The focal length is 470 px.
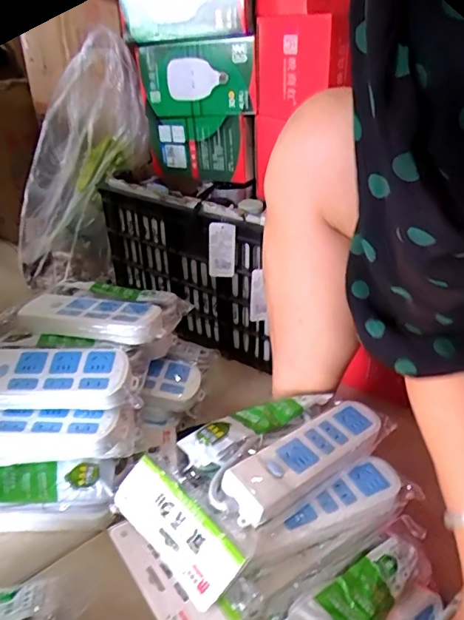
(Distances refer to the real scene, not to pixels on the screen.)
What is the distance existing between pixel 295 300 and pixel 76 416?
0.947 feet

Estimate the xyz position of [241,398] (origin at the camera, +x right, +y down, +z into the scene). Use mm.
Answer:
(16, 150, 802)

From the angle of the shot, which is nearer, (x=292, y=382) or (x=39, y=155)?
(x=292, y=382)

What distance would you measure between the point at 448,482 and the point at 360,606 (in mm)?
148

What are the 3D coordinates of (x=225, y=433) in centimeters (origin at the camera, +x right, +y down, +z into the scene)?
(-0.7, 12.8, 48.8)

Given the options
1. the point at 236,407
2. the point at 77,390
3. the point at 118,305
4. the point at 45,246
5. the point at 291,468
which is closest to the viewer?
the point at 291,468

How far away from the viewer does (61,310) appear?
0.63 meters

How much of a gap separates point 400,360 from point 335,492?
0.19m

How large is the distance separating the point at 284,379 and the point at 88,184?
1.991 ft

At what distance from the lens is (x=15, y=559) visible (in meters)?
0.55

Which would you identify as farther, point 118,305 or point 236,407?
point 236,407

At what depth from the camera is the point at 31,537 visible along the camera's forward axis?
56.8 centimetres

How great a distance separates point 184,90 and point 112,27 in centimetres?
20.3

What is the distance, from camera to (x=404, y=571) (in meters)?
0.46

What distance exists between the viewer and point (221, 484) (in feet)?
1.50

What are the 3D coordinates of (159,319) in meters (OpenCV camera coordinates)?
(-0.096, 0.012, 0.624)

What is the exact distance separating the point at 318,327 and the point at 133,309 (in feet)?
0.85

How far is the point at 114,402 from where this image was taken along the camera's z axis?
545mm

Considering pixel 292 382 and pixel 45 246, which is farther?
pixel 45 246

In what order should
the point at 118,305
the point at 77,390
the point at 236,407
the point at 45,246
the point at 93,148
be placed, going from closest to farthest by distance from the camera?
the point at 77,390, the point at 118,305, the point at 236,407, the point at 93,148, the point at 45,246

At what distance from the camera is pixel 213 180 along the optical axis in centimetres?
78.3

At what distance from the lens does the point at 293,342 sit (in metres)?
0.53

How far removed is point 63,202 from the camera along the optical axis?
0.96m
